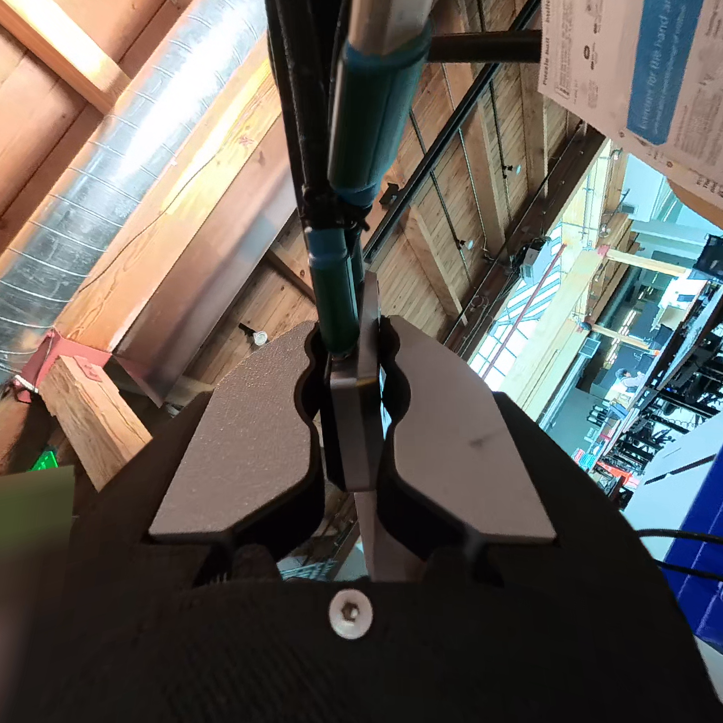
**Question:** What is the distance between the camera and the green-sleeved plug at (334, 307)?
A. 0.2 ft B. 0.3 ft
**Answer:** B

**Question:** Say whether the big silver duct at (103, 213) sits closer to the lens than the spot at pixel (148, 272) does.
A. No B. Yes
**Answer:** B

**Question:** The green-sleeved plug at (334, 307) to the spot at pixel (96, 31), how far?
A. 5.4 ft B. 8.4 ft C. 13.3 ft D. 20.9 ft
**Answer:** B

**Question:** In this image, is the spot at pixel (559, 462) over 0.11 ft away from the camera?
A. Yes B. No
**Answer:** A

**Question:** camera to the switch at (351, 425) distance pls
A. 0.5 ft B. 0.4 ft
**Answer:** B

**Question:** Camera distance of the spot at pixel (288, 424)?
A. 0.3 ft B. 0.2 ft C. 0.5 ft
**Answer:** A

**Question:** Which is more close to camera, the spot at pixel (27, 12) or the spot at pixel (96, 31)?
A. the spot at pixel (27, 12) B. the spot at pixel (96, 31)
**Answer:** A

